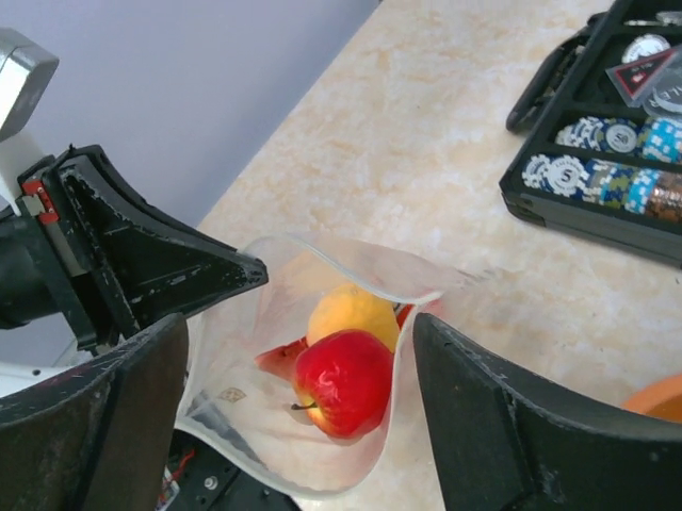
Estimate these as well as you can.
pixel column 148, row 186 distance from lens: 28.2 in.
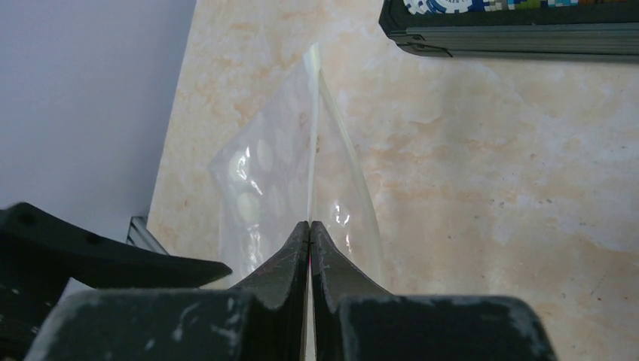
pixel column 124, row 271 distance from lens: 7.4 in.
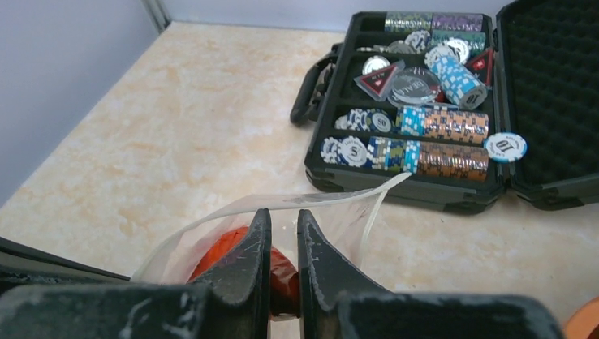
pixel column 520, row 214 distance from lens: 15.1 in.
